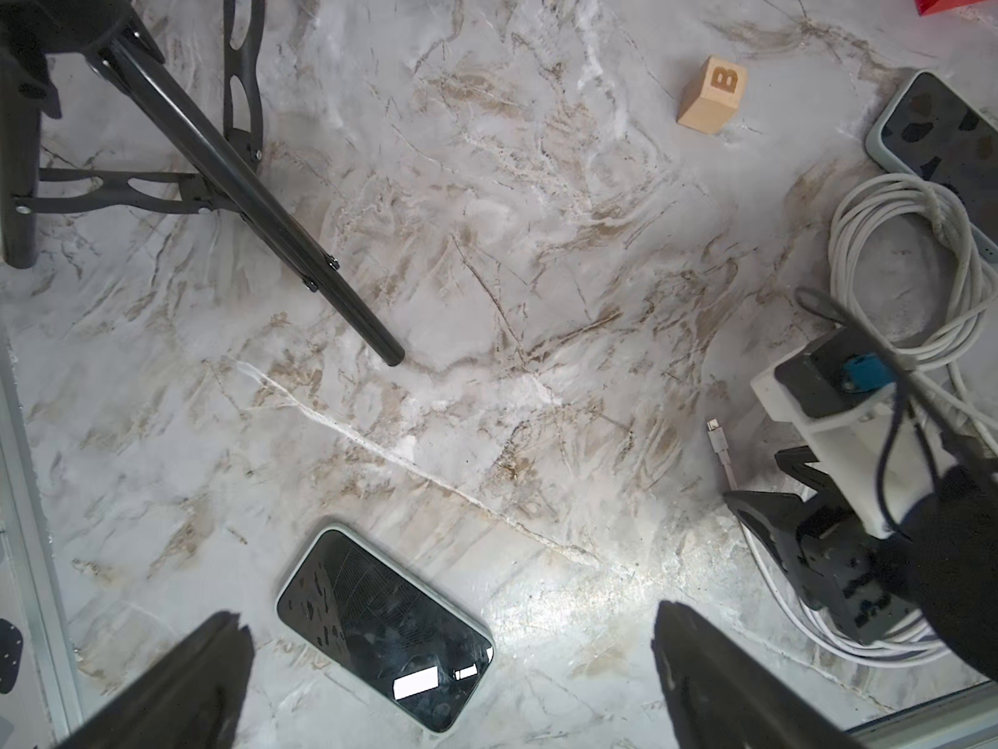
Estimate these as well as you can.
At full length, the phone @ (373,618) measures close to fifteen centimetres.
